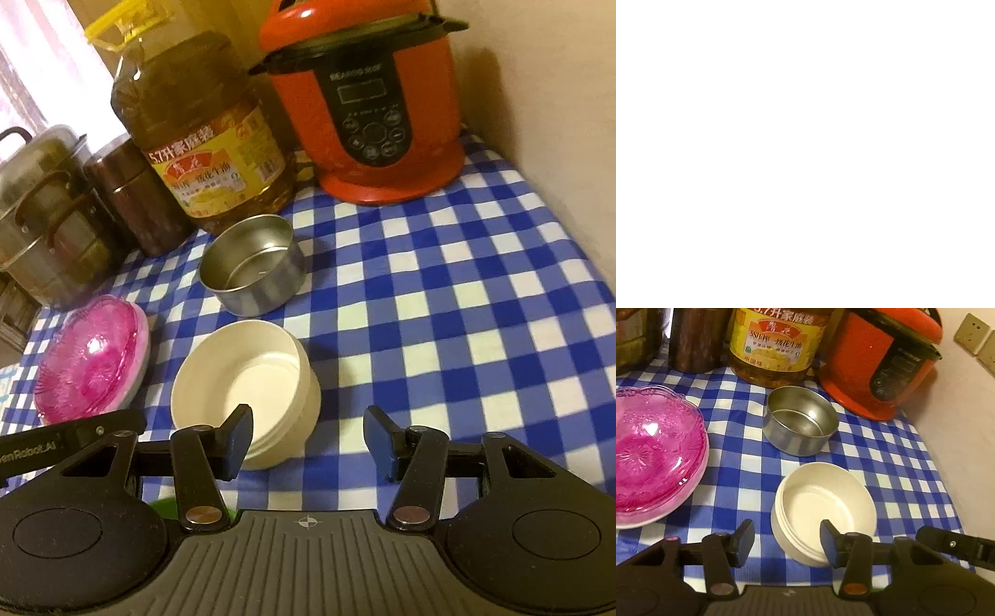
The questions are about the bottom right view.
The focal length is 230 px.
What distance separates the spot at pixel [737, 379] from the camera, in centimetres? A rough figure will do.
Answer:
About 40 centimetres from the camera.
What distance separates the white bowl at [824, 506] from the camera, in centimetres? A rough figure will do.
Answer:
About 29 centimetres from the camera.
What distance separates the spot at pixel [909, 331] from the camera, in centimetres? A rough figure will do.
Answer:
About 32 centimetres from the camera.
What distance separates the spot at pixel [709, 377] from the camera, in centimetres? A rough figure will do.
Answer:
About 39 centimetres from the camera.
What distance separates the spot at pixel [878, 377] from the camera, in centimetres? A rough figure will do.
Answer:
About 38 centimetres from the camera.
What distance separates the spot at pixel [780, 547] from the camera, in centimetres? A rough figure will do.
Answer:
About 24 centimetres from the camera.
